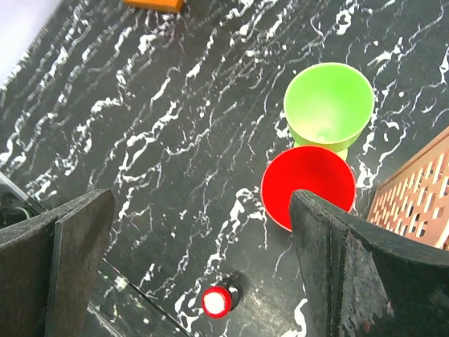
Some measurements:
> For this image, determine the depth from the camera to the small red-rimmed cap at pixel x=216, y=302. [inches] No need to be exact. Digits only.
14
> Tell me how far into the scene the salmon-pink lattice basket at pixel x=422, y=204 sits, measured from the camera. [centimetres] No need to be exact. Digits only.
21
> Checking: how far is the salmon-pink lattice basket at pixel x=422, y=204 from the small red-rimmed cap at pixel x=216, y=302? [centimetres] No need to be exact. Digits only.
25
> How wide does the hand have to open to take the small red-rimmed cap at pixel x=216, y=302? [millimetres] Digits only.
35
